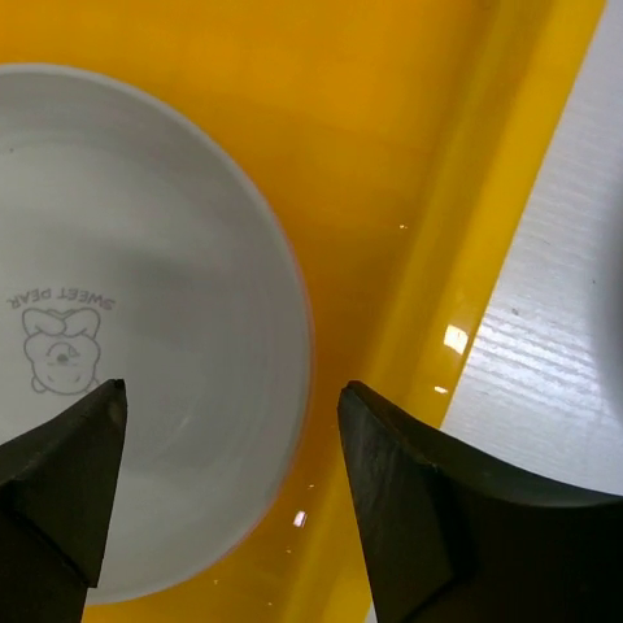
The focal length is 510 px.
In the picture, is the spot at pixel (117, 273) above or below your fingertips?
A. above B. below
A
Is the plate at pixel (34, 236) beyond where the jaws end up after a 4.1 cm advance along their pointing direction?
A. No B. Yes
B
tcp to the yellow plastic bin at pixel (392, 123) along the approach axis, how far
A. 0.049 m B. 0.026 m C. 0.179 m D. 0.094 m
D
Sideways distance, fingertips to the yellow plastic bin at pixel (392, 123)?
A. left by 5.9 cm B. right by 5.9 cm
B
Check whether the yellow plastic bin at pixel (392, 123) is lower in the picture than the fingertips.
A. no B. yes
A
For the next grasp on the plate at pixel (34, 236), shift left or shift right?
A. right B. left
B
